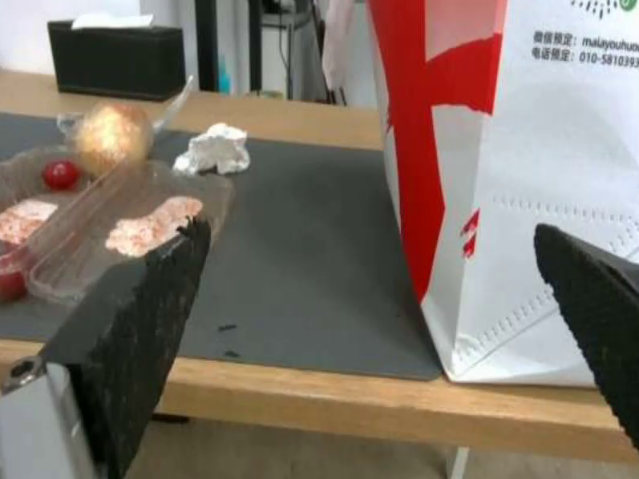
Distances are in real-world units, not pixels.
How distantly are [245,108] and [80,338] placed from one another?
27.34 inches

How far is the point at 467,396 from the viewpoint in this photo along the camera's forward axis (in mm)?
253

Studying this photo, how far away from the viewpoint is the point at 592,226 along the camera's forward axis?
21.3 centimetres

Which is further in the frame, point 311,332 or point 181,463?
point 181,463

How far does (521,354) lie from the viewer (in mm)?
245

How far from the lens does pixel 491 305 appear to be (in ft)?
0.78

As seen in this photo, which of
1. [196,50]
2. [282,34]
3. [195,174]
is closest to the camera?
[195,174]

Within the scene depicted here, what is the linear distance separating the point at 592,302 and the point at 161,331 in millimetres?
108

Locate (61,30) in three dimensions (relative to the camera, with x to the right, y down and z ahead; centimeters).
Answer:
(-48.4, -29.6, 75.2)

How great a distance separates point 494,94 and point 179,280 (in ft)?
0.56

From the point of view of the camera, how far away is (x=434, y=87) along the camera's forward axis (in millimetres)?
223

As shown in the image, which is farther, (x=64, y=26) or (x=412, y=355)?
(x=64, y=26)

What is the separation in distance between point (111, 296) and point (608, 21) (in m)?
0.23

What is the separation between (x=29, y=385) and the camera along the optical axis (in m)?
0.07

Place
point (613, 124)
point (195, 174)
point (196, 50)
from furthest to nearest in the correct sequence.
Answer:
point (196, 50) → point (195, 174) → point (613, 124)

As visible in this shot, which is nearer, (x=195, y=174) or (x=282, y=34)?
(x=195, y=174)

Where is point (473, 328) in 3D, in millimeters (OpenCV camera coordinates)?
(98, 43, 243)

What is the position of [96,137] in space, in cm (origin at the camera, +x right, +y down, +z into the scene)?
(-25.2, -8.7, 45.4)

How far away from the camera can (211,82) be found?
1072 millimetres

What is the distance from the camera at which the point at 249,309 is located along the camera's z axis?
0.31 metres

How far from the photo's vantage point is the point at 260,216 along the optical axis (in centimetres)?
42.3

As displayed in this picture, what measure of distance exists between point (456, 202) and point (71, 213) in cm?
33.4

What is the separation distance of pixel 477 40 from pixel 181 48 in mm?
782
